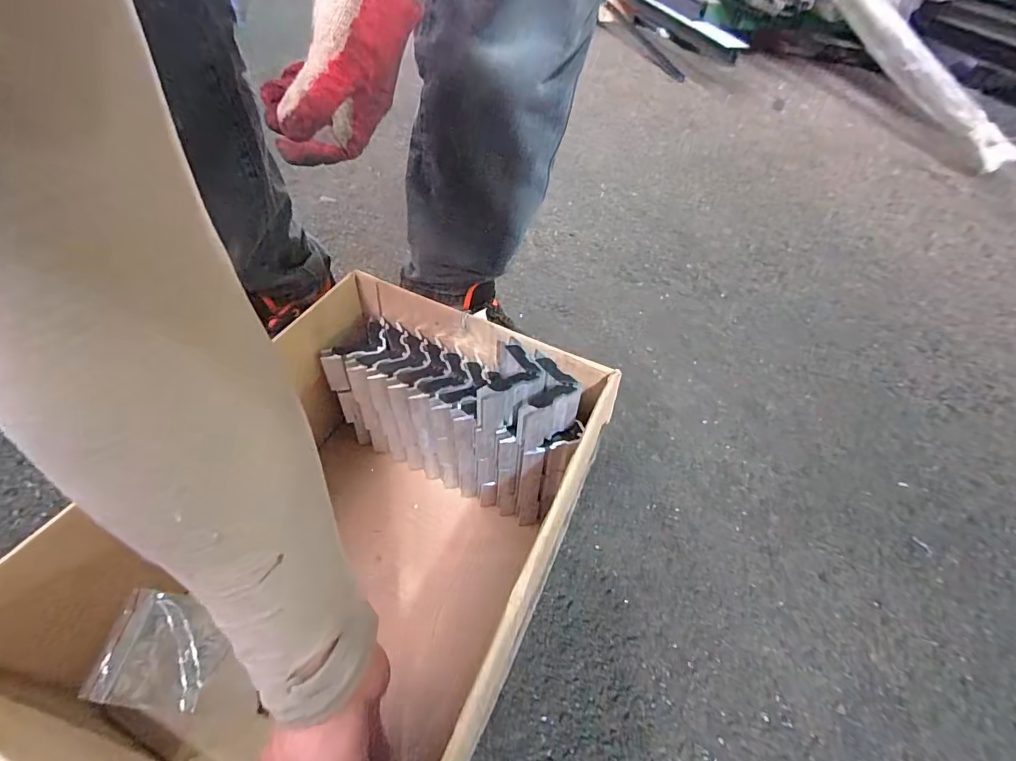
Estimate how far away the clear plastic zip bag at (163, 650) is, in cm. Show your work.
Edge pixels: (189, 595), (131, 709)
Physical size ≈ 10.0 cm
Apparent size = √((189 - 131)² + (709 - 595)²) = 128 px
Focal length ≈ 470 px
Distance from the camera = focal length × physical size / apparent size = 470 × 10.0 / 128 = 36.7 cm
